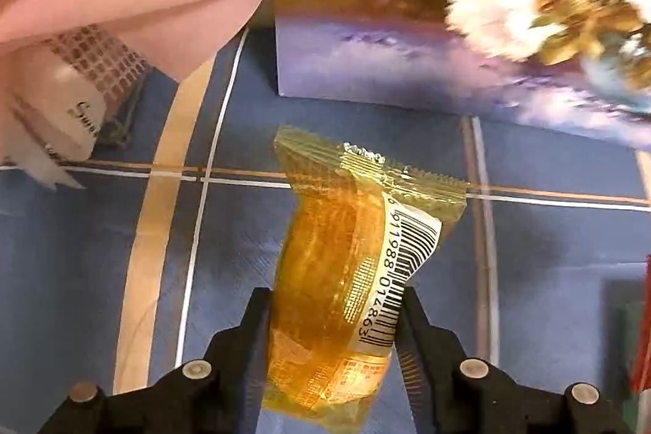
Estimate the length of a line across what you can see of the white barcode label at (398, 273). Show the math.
Actual size ≈ 4.5 cm
Endpoints: (380, 355), (413, 207)
Size in pixels = sqrt((413 - 380)^2 + (355 - 207)^2) = 152 px
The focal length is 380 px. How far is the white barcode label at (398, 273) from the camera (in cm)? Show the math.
Depth = focal length * actual size / size in pixels = 380 * 4.5 / 152 = 11.2 cm
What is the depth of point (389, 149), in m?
0.274
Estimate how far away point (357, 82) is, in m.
0.272
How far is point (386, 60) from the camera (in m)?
0.254
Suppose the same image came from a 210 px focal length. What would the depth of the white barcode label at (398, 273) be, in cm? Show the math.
Depth = focal length * actual size / size in pixels = 210 * 4.5 / 152 = 6.2 cm
